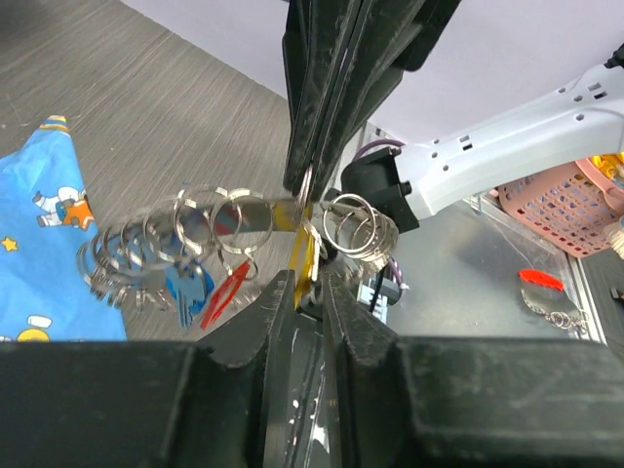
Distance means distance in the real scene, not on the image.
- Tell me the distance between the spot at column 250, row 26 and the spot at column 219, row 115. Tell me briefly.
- 19 cm or so.
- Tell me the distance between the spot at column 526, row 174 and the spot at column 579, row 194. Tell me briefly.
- 42 cm or so.
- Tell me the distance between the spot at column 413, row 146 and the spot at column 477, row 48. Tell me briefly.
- 31 cm or so.
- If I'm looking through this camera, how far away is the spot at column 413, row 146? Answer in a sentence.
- Its depth is about 38 cm.
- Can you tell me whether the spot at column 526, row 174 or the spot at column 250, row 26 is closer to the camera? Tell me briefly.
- Should be the spot at column 526, row 174.
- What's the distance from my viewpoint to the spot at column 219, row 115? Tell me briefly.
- Estimated at 53 cm.
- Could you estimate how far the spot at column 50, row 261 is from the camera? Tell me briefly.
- Somewhere near 32 cm.
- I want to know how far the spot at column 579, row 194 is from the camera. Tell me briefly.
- About 66 cm from the camera.
